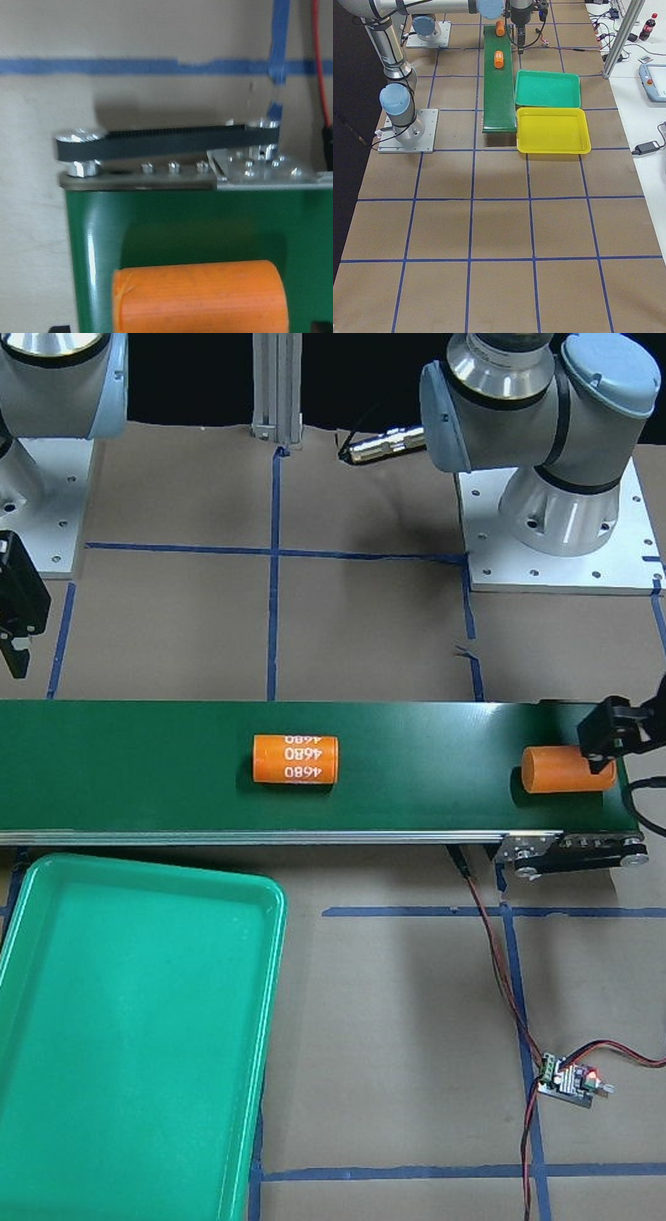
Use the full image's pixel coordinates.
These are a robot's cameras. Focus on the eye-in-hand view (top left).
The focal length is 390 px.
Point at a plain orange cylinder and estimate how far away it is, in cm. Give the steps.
Position in the image: (202, 308)
Endpoints: (113, 316), (287, 306)
Span in pixels = √((287 − 113)² + (316 − 306)²) = 174 px
Real span ≈ 8.3 cm
Depth = focal length × real span / span in pixels = 390 × 8.3 / 174 = 18.6 cm
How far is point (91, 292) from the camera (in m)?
0.217
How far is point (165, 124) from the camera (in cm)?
25.8
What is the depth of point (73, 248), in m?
0.212
